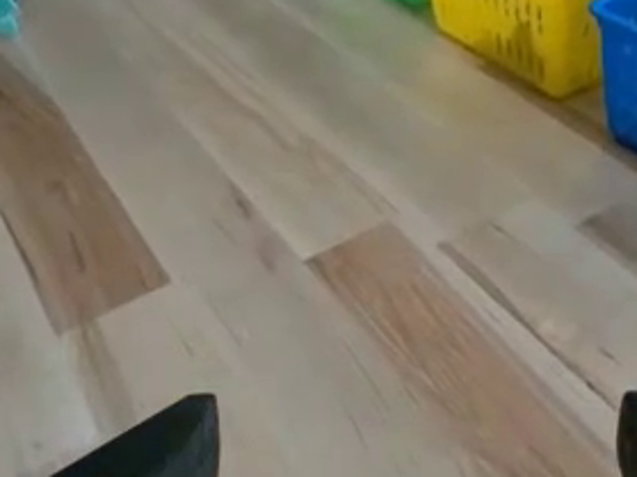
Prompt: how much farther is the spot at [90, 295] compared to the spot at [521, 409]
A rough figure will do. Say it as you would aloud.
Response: Six centimetres.

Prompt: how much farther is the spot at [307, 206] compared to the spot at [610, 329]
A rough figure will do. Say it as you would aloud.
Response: Six centimetres.

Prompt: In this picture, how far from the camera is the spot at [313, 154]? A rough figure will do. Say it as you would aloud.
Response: Thirty-two centimetres.

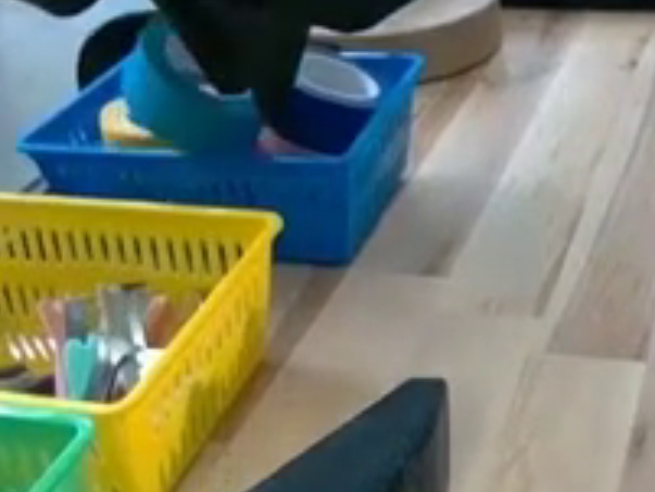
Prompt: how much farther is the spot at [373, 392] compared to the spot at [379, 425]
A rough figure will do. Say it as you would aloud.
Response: Thirty centimetres.

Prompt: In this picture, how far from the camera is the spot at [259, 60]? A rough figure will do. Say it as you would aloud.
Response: Forty-two centimetres.

